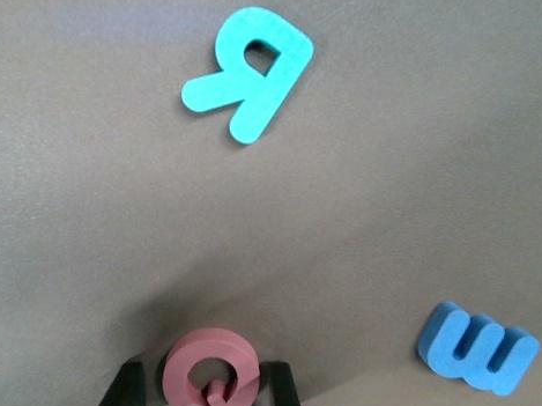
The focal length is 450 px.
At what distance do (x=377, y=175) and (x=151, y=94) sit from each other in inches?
2.90

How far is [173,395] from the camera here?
14.3cm

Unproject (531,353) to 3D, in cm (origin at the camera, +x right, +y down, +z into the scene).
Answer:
(8.8, 5.1, 15.6)

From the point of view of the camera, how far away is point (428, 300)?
0.156 m

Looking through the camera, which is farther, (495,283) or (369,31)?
(495,283)

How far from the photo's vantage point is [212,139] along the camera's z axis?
136mm

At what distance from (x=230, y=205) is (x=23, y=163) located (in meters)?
0.064

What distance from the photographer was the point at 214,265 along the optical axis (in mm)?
144

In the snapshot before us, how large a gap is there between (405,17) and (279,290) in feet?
0.301

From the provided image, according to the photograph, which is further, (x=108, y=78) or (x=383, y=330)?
(x=383, y=330)

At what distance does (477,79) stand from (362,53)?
3.7 centimetres

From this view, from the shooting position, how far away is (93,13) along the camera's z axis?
0.409ft

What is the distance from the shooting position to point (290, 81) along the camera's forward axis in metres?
0.128

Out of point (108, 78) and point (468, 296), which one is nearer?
point (108, 78)

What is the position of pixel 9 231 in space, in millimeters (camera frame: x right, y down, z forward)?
(-82, 9, 134)

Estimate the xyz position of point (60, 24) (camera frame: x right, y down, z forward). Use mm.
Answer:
(-60, -51, 124)

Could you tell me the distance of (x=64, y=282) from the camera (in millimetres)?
139

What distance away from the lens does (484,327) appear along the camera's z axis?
0.152m

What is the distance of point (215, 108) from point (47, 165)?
0.177ft

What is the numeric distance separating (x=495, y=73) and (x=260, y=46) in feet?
0.236

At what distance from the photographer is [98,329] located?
14.4cm
